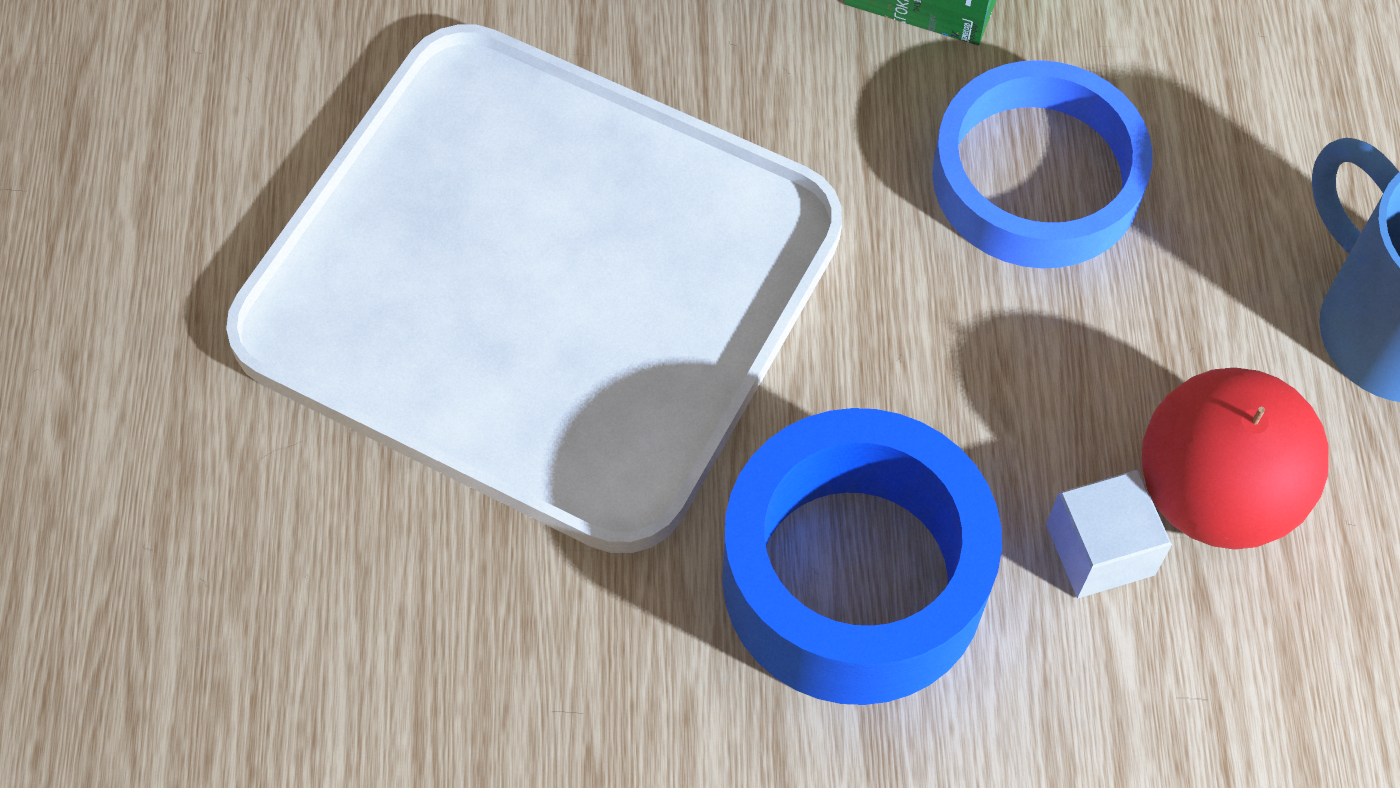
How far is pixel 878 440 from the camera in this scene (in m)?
0.813

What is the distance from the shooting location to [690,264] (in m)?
0.900

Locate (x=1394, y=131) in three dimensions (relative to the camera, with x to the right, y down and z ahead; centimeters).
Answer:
(31.4, -11.9, 93.9)

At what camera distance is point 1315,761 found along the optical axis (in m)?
0.806

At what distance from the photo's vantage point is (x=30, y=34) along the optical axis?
0.956 metres

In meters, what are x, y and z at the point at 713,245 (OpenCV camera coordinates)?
(0.006, -0.065, 0.905)

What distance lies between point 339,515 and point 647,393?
0.449 ft

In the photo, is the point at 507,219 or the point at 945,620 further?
the point at 507,219

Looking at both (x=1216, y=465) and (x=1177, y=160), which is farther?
(x=1177, y=160)

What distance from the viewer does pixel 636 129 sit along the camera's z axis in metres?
0.932

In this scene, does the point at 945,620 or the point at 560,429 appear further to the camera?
the point at 560,429

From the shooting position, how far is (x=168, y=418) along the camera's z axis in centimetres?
86.8

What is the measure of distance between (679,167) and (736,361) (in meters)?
0.100

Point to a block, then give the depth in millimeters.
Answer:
(1108, 533), 812 millimeters

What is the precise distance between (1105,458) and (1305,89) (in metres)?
0.215

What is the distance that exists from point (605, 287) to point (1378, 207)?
0.319 m

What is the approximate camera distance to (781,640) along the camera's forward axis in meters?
0.780

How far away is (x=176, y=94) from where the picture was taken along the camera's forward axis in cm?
94.1
